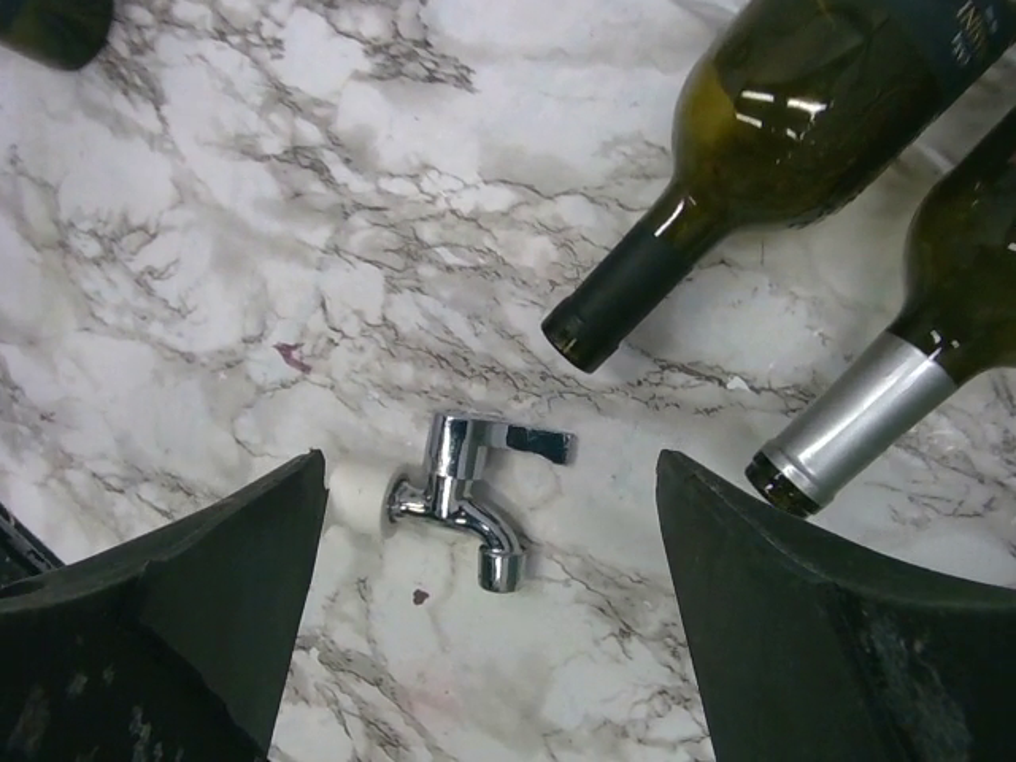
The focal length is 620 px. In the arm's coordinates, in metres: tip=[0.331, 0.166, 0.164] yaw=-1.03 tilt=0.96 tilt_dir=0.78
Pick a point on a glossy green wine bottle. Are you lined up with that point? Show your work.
Glossy green wine bottle: at (813, 91)
Spot straight below the gripper: (605, 441)
Offset right in the picture: about 0.084 m
Offset up in the picture: about 0.113 m
Picture right, in the arm's axes = (cos(yaw), sin(yaw)) = (cos(-1.03), sin(-1.03)) = (0.515, -0.857)
Picture up, in the arm's axes = (-sin(yaw), cos(yaw)) = (0.857, 0.515)
Move = offset right * picture right + offset up * picture up = 0.084 * (0.515, -0.857) + 0.113 * (0.857, 0.515) = (0.140, -0.014) m
Target = tip + move = (0.331, 0.166) + (0.140, -0.014) = (0.471, 0.152) m
Distance to move = sqrt(0.140^2 + (-0.014)^2) = 0.141 m
Lined up (within 0.02 m)? 0.141 >= 0.02, so no
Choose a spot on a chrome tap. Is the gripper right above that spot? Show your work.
Chrome tap: at (461, 440)
Spot straight below the gripper: (605, 441)
Offset right in the picture: about -0.061 m
Offset up in the picture: about 0.002 m
Picture right, in the arm's axes = (cos(yaw), sin(yaw)) = (cos(-1.03), sin(-1.03)) = (0.515, -0.857)
Picture up, in the arm's axes = (-sin(yaw), cos(yaw)) = (0.857, 0.515)
Move = offset right * picture right + offset up * picture up = -0.061 * (0.515, -0.857) + 0.002 * (0.857, 0.515) = (-0.030, 0.053) m
Target = tip + move = (0.331, 0.166) + (-0.030, 0.053) = (0.301, 0.219) m
Distance to move = sqrt((-0.030)^2 + 0.053^2) = 0.061 m
Lined up (within 0.02 m)? 0.061 >= 0.02, so no
